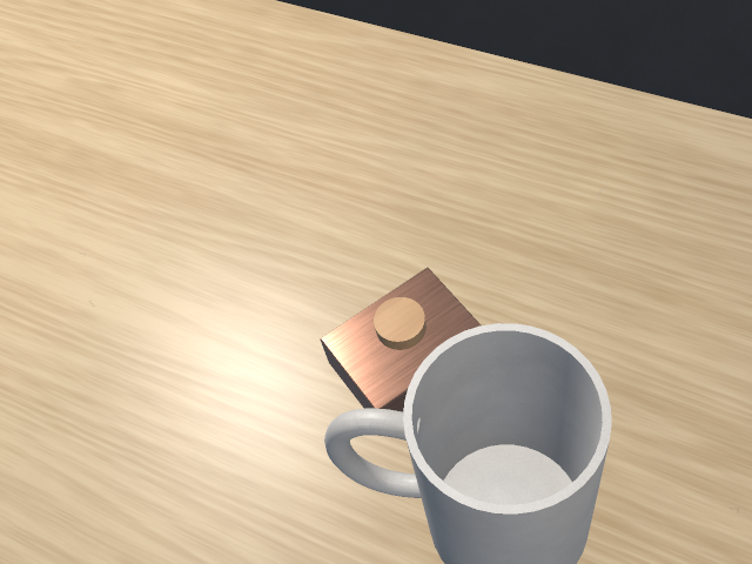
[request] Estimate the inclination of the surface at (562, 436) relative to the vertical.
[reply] roughly 0 deg
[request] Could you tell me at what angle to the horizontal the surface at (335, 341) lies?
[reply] roughly 0 deg
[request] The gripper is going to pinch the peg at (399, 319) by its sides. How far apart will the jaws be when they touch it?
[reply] roughly 24mm
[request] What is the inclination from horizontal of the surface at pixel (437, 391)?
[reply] roughly 90 deg
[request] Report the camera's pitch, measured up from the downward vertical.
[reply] roughly 33 deg
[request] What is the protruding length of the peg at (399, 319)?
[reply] roughly 8mm
